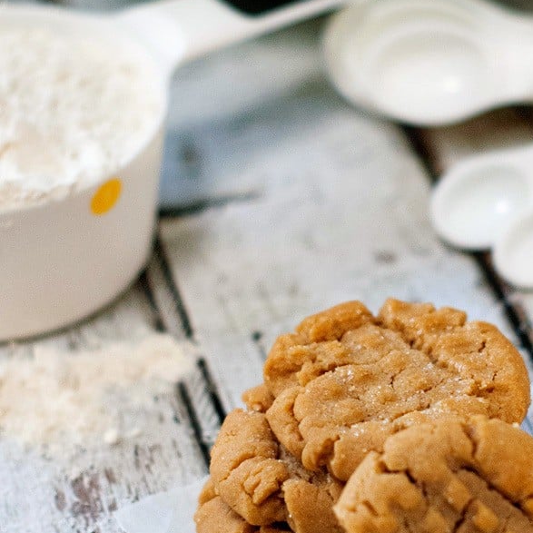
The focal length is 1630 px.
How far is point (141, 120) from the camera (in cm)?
40.9
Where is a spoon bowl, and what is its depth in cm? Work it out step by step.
Pixel: (478, 203)
Endpoints: (439, 232), (521, 171)
Size in the image = sqrt((521 - 439)^2 + (232 - 171)^2) = 102 px
Actual size ≈ 2.8 cm
Depth = focal length * actual size / size in the image = 1630 * 2.8 / 102 = 44.7 cm
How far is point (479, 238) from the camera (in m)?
0.434
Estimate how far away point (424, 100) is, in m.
0.467
